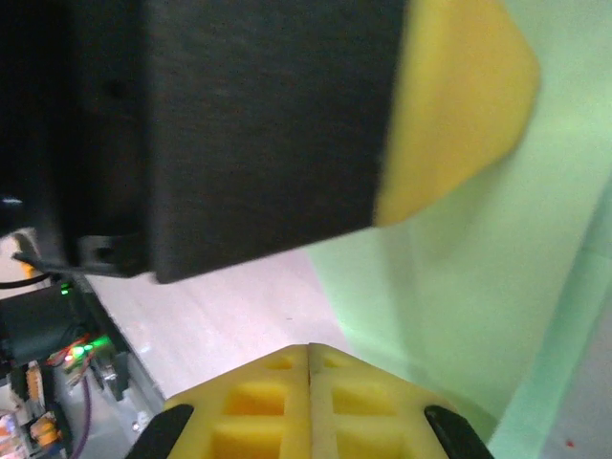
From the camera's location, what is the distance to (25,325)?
1.047 feet

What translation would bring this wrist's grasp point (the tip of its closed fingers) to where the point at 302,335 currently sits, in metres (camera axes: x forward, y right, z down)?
(0.041, -0.002, 0.004)

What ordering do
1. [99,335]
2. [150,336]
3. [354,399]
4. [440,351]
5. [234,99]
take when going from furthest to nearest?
[99,335] > [150,336] > [440,351] > [354,399] > [234,99]

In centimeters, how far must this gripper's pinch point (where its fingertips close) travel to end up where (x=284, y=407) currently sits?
3.0

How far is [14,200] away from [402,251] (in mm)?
81

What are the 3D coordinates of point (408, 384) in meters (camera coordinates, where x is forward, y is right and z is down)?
(0.071, 0.020, 0.029)

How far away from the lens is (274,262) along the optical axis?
0.452 feet

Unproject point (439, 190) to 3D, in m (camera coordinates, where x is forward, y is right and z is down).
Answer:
(0.055, 0.020, -0.006)

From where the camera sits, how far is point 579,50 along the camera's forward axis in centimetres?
6.3

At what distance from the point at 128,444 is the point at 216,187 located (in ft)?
1.361

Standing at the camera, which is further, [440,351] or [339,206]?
[440,351]

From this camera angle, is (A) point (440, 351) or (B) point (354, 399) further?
(A) point (440, 351)

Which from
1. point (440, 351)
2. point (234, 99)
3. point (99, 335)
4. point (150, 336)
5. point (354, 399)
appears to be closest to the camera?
point (234, 99)

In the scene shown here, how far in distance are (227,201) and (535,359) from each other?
0.073 meters

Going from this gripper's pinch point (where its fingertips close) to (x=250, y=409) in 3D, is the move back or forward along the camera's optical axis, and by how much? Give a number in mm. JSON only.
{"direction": "back", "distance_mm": 20}

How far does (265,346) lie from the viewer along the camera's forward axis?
0.154 meters

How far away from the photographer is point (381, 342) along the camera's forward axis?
109mm

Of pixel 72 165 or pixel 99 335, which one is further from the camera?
pixel 99 335

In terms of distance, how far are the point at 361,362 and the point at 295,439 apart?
0.029m

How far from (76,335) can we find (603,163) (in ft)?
1.315

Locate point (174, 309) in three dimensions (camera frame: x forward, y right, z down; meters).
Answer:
(0.216, -0.075, 0.046)

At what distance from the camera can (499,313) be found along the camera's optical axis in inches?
3.24

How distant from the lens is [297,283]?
5.14 inches

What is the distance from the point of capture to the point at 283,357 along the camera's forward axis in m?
0.083

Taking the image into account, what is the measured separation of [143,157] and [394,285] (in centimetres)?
7.2

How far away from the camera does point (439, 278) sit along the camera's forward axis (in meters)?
0.091

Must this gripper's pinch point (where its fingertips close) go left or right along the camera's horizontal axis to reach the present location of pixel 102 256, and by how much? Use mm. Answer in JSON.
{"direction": "left", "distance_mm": 34}
